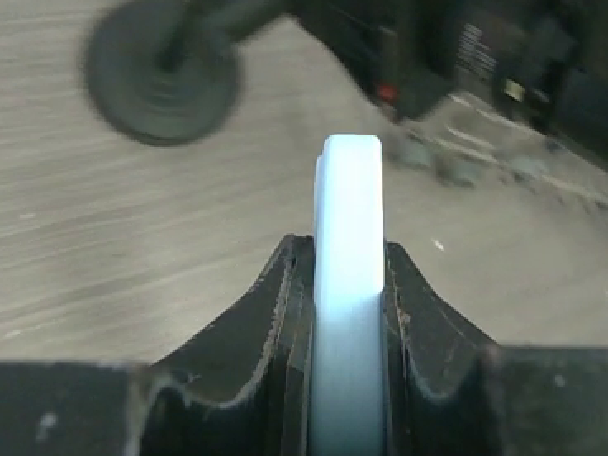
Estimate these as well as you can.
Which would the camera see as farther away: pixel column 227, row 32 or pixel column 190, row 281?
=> pixel column 190, row 281
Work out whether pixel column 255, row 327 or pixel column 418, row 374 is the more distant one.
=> pixel column 255, row 327
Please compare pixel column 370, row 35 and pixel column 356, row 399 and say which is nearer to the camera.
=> pixel column 356, row 399
